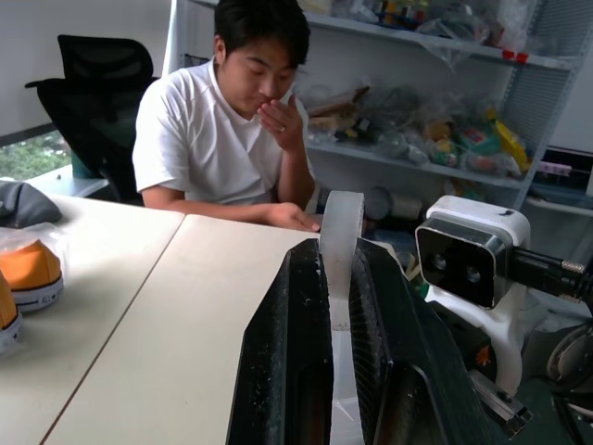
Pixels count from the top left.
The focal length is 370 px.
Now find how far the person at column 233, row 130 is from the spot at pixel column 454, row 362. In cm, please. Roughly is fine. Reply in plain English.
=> The estimated distance from the person at column 233, row 130 to the spot at pixel column 454, row 362 is 86 centimetres.
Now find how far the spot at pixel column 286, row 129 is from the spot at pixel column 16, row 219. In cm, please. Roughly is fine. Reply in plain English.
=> The estimated distance from the spot at pixel column 286, row 129 to the spot at pixel column 16, row 219 is 52 centimetres.
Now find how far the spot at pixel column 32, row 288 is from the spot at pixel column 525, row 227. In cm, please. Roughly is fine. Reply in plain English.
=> The estimated distance from the spot at pixel column 32, row 288 to the spot at pixel column 525, row 227 is 43 centimetres.
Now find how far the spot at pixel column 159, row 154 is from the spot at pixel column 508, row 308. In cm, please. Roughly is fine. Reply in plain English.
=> The estimated distance from the spot at pixel column 159, row 154 to the spot at pixel column 508, row 308 is 78 centimetres.
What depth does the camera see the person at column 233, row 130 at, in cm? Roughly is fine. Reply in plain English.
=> Along the camera's viewing axis, the person at column 233, row 130 is 87 centimetres out.
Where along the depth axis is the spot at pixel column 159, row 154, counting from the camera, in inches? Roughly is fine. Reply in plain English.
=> The camera sees the spot at pixel column 159, row 154 at a depth of 32 inches.
